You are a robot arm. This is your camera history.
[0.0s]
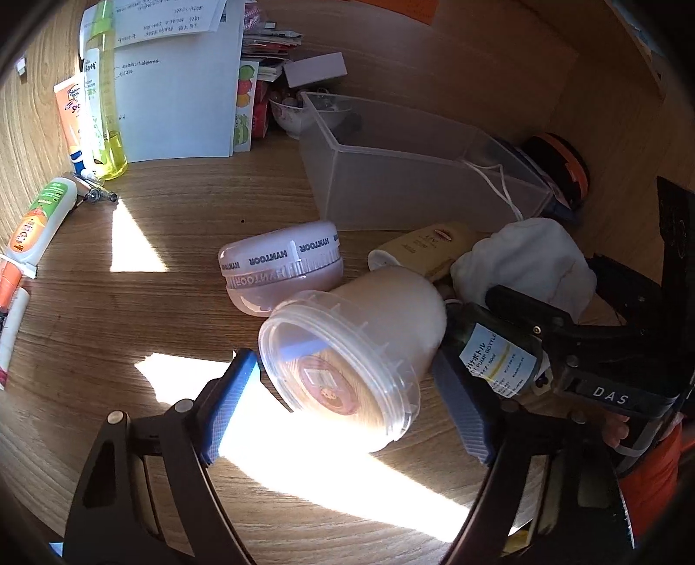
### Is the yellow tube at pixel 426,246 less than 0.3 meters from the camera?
yep

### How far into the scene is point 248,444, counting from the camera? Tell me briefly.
About 0.102 meters from the camera.

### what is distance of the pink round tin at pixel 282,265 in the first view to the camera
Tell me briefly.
The pink round tin at pixel 282,265 in the first view sits about 0.109 meters away.

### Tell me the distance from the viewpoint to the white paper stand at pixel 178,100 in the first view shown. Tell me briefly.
About 0.188 meters.

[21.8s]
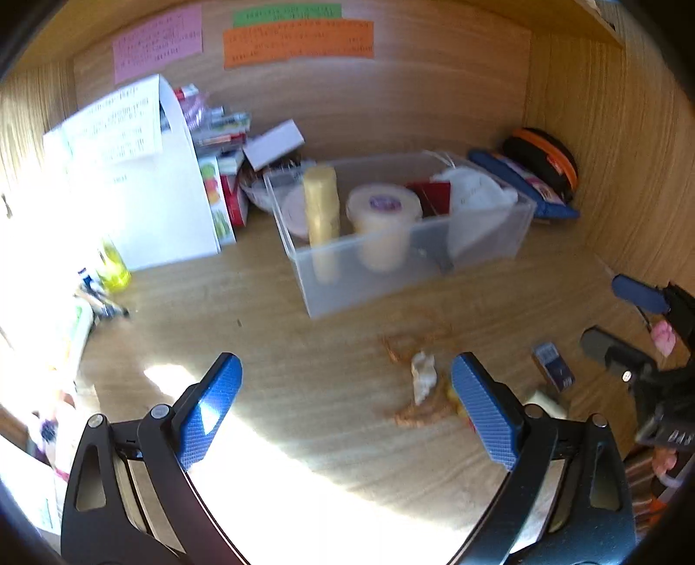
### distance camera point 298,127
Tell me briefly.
The camera is 0.338 meters from point 298,127.

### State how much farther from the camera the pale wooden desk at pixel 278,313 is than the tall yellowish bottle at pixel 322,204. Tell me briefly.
Close to 0.038 meters.

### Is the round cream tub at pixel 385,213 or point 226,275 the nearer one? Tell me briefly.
The round cream tub at pixel 385,213 is nearer.

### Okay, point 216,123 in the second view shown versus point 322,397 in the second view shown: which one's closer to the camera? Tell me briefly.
The closer one is point 322,397 in the second view shown.

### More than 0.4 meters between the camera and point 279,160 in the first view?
nope

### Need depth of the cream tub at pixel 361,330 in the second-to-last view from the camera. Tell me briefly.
Estimated at 0.079 meters.

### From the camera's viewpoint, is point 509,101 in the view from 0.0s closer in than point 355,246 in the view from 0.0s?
nope

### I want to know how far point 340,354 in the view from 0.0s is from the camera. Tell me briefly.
It's 0.079 meters away.

